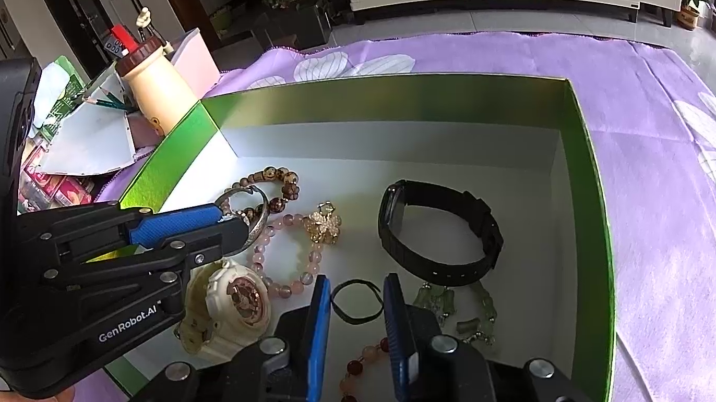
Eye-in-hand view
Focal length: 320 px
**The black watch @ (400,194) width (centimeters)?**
I'd put it at 6.5 centimeters.

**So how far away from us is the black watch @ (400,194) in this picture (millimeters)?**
Looks like 177 millimeters.

